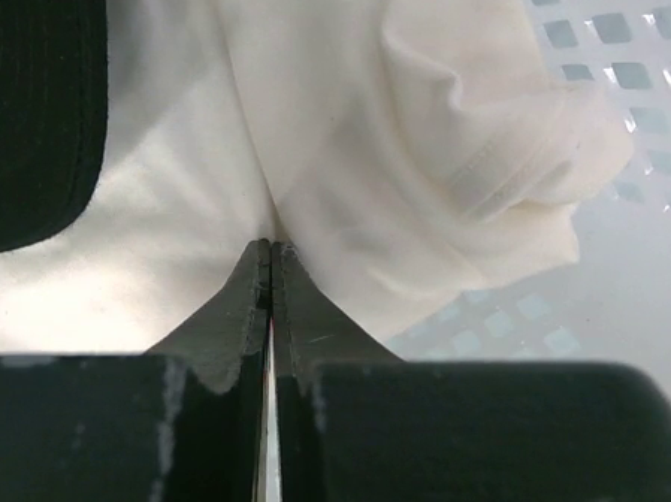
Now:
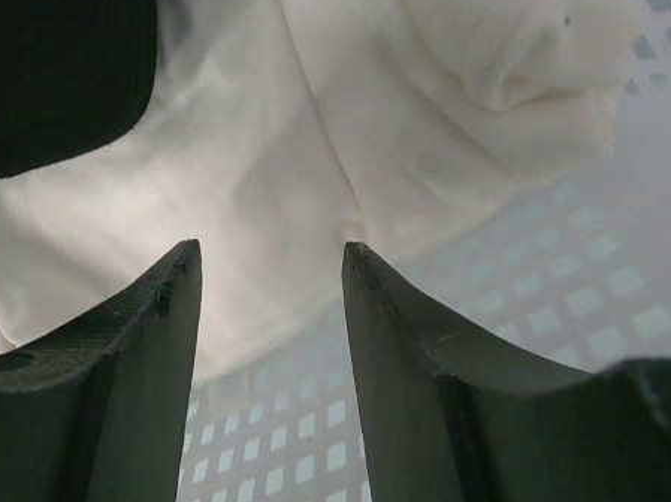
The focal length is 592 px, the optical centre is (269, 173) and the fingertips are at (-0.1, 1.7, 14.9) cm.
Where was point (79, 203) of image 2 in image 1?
out of view
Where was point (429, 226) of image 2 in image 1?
[384, 320]
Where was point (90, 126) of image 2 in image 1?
out of view
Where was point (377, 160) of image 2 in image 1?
[339, 260]
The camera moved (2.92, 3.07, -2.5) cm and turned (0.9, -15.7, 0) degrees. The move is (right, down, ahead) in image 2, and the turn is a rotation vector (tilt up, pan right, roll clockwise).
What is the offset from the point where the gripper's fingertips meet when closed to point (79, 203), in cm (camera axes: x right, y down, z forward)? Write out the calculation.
Same point in image 1: out of view, so can't triangulate
Depth ≈ 20.5 cm
Right of the camera = (x − centre x) × depth / focal length = (79 − 269) × 20.5 / 592 = -6.6 cm
Down from the camera = (y − centre y) × depth / focal length = (203 − 173) × 20.5 / 592 = 1.0 cm
From the fingertips = (right, down, depth) − fingertips = (-6.6, 1.0, 20.5) − (-0.1, 1.7, 14.9) = (-6.5, -0.7, 5.6) cm
Is that point where the fingertips would close? no
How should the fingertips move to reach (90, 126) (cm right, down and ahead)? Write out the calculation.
Same point in image 1: out of view, so can't triangulate
Depth ≈ 17.4 cm
Right of the camera = (x − centre x) × depth / focal length = (90 − 269) × 17.4 / 592 = -5.3 cm
Down from the camera = (y − centre y) × depth / focal length = (126 − 173) × 17.4 / 592 = -1.4 cm
From the fingertips = (right, down, depth) − fingertips = (-5.3, -1.4, 17.4) − (-0.1, 1.7, 14.9) = (-5.2, -3.1, 2.5) cm
Is that point where the fingertips would close? no
